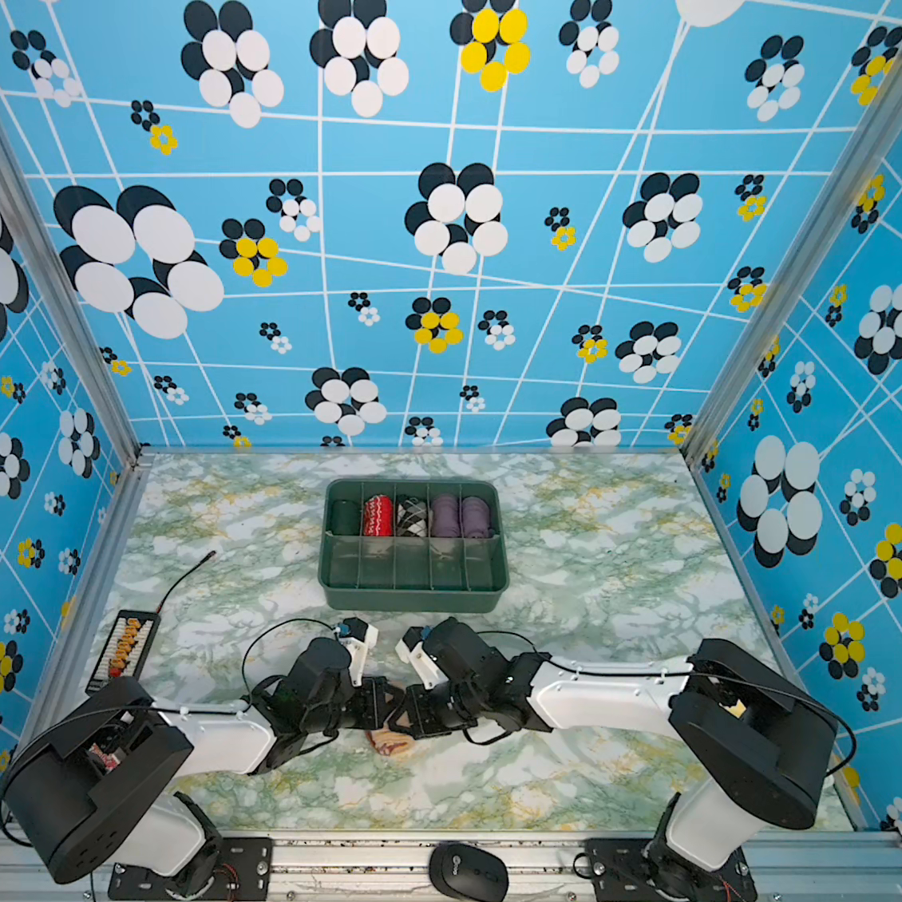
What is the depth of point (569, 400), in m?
1.179
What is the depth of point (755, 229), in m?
0.907
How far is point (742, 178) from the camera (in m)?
0.856
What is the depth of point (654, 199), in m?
0.882
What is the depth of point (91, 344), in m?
1.057
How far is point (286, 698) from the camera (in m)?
0.705
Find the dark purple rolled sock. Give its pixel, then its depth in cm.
(475, 510), 104.6 cm
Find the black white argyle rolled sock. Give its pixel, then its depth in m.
(411, 512), 1.044 m
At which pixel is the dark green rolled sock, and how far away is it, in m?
(346, 515), 1.050 m
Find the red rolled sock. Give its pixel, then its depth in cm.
(379, 510), 104.9 cm
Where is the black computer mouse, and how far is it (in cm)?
(459, 870), 72.7 cm
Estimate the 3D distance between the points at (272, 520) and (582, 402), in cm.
65.6
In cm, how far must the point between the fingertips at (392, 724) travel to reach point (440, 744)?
7.6
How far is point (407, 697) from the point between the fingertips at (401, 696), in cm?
9.9
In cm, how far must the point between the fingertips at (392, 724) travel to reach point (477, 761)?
13.1
